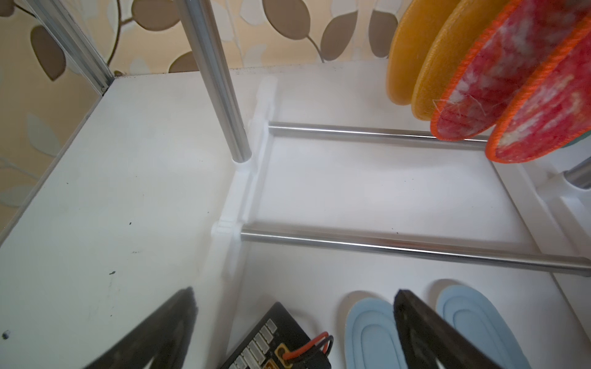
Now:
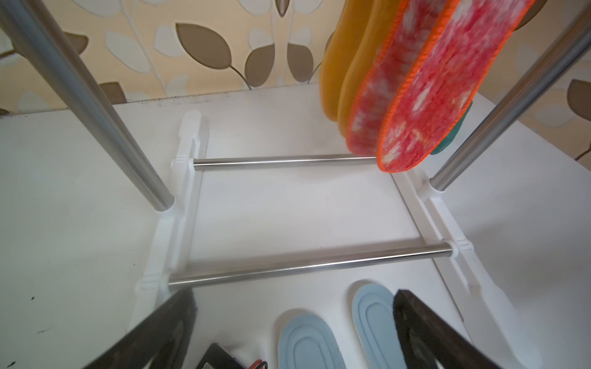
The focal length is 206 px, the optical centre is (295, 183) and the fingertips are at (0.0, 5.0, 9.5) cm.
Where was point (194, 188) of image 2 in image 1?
[266, 148]
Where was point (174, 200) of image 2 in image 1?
[251, 155]
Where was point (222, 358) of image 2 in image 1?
[285, 319]
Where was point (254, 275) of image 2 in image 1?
[324, 244]
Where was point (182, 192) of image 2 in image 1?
[257, 149]
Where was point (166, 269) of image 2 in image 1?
[239, 219]
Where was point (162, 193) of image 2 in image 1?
[243, 145]
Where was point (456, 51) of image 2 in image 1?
out of view
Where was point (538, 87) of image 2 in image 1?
out of view
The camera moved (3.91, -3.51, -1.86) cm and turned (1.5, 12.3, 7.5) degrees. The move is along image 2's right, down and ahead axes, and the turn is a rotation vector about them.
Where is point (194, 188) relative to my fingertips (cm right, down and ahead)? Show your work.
Match in image 1: (266, 148)
Lens distortion: small, but non-square pixels can throw off triangulation
Depth by eye ≈ 30.1 cm
Right of the camera = (x − centre x) × depth / focal length = (194 − 295) × 30.1 / 206 = -14.8 cm
Down from the camera = (y − centre y) × depth / focal length = (188 − 183) × 30.1 / 206 = 0.7 cm
Offset = (right, down, depth) − fingertips = (-14.8, 0.7, 30.1) − (0.0, 5.0, 9.5) = (-14.8, -4.3, 20.6) cm
Between the fingers? no
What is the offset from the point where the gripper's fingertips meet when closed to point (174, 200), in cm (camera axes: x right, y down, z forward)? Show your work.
Match in image 1: (251, 155)
Lens distortion: small, but non-square pixels can throw off triangulation
Depth by eye ≈ 25.1 cm
Right of the camera ≈ -14.7 cm
Down from the camera ≈ 1.9 cm
Offset = (right, down, depth) − fingertips = (-14.7, 1.9, 25.1) − (0.0, 5.0, 9.5) = (-14.7, -3.1, 15.6) cm
Between the fingers? no
